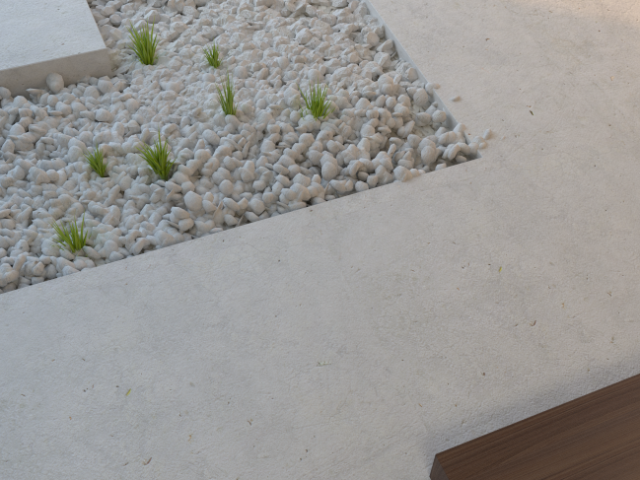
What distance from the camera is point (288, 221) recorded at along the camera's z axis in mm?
2187

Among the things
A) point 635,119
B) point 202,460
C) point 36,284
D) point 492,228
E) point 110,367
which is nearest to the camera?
point 202,460

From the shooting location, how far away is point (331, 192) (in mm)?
2314

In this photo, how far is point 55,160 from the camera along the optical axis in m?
2.30

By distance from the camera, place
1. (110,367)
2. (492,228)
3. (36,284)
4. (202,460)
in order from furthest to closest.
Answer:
(492,228) > (36,284) > (110,367) > (202,460)

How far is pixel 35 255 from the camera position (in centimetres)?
217

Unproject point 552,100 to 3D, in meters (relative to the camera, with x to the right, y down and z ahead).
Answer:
(0.68, -0.41, 2.51)

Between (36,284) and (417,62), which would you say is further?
(417,62)

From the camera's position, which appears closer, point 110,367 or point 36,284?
point 110,367

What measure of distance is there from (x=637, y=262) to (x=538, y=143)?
0.46 metres

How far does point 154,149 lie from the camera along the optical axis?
234cm

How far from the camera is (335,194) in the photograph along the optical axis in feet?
7.62

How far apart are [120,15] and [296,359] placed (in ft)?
4.53

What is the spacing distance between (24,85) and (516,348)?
153cm

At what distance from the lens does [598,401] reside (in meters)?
1.75

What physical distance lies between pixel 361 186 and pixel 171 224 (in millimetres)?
496

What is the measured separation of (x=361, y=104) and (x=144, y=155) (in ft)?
2.02

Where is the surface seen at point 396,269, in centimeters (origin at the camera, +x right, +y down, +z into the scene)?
(19, 7, 209)

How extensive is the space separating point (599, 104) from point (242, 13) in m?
1.12

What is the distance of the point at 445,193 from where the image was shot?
2.26 metres

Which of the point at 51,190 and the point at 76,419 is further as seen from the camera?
the point at 51,190

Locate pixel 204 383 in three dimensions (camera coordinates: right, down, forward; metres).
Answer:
(-0.25, 0.31, 1.88)

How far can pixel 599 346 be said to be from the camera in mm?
1959
